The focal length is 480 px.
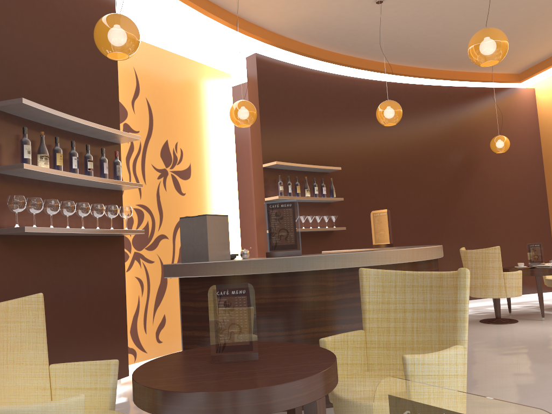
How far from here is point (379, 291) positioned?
2.71 m

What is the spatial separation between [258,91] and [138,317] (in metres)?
3.24

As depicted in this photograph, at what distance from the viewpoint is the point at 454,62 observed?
781 cm

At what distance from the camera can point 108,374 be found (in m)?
2.27

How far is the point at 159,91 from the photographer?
602cm

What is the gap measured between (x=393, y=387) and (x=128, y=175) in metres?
5.37

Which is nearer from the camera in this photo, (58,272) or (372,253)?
(372,253)

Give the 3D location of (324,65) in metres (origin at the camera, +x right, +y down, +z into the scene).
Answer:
(0.73, -2.14, 7.29)

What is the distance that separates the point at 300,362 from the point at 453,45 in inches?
255

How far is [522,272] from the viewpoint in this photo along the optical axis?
6480mm

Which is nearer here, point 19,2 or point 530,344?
point 19,2

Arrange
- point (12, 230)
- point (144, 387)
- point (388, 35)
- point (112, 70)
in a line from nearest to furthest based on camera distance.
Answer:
point (144, 387) → point (12, 230) → point (112, 70) → point (388, 35)

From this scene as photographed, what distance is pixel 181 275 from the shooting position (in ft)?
11.2

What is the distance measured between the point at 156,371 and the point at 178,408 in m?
0.36

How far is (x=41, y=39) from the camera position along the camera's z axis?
380 centimetres

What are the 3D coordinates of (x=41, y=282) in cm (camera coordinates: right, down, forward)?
(-175, 56, 358)

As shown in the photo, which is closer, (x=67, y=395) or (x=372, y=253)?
(x=67, y=395)

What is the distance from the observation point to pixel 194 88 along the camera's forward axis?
21.4 ft

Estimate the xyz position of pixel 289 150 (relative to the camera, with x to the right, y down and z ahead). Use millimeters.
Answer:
(181, -781, 6690)

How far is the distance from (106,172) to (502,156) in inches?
277

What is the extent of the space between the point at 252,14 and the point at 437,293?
4.48 metres

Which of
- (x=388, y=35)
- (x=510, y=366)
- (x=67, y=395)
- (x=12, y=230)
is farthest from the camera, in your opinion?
(x=388, y=35)

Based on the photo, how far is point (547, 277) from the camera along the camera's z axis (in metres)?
7.39
